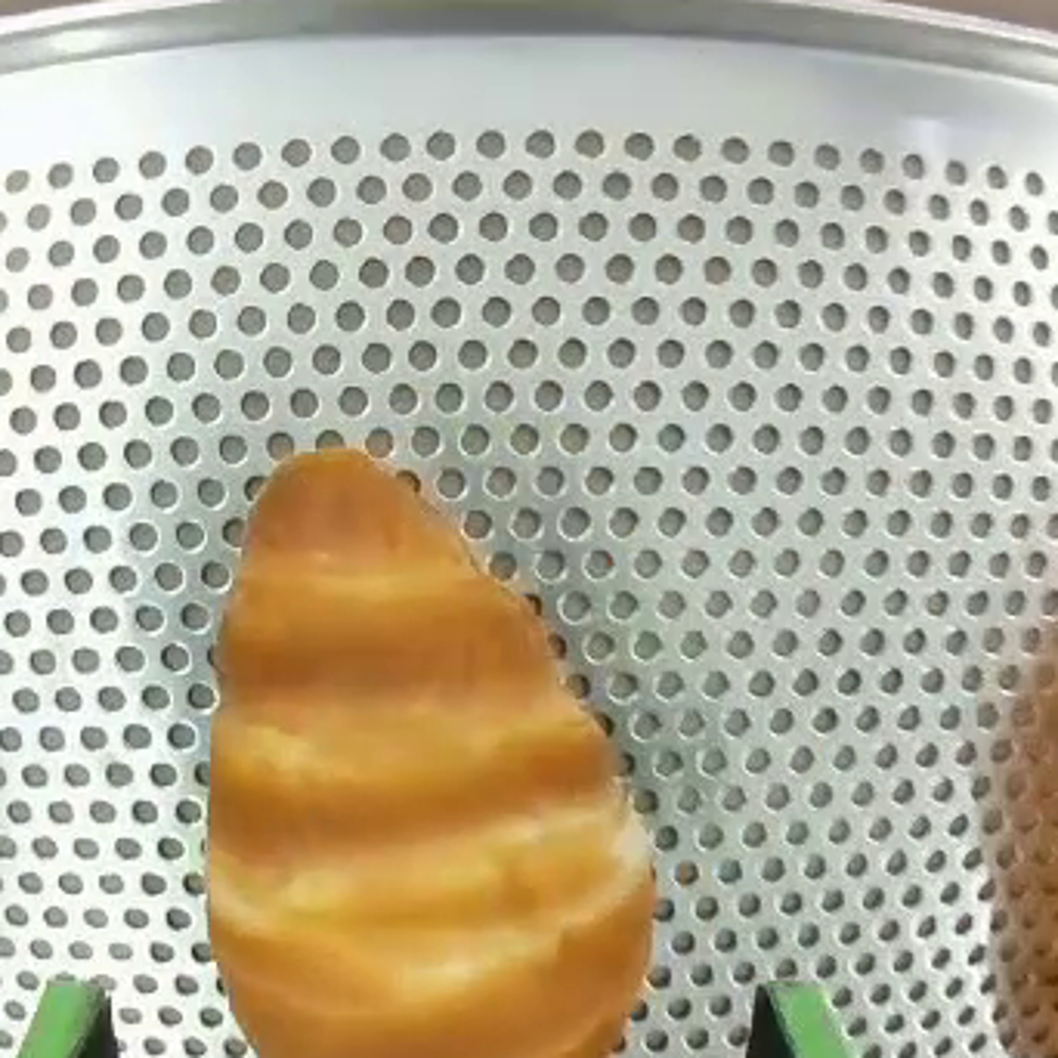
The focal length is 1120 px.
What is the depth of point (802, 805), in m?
0.194
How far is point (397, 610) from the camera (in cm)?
15.4
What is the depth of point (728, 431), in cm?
18.1
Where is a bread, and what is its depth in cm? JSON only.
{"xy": [428, 858], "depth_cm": 14.9}
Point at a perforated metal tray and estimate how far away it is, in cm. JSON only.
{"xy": [781, 317], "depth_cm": 17.6}
